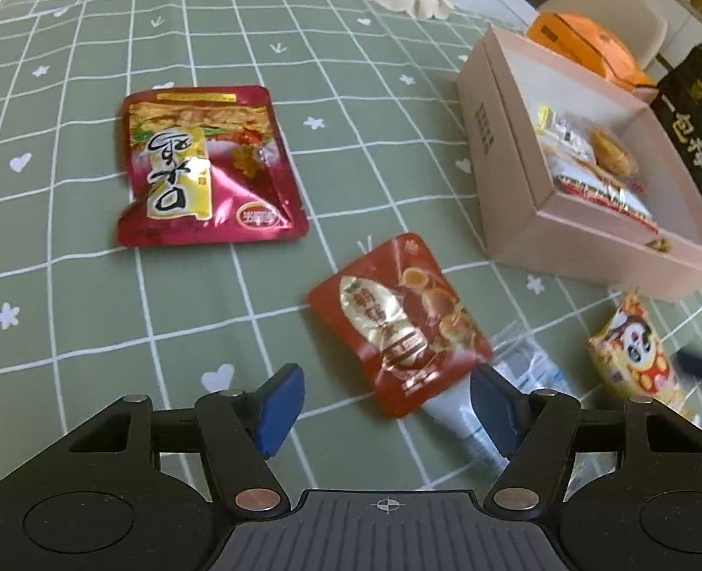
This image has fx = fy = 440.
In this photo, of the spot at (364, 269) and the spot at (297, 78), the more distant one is the spot at (297, 78).
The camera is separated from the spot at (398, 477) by 0.180 metres.
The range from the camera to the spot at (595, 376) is 0.237 metres.
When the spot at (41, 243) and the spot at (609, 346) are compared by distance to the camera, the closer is the spot at (41, 243).
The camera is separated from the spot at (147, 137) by 0.213 metres.
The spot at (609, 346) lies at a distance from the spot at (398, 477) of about 0.144 metres.
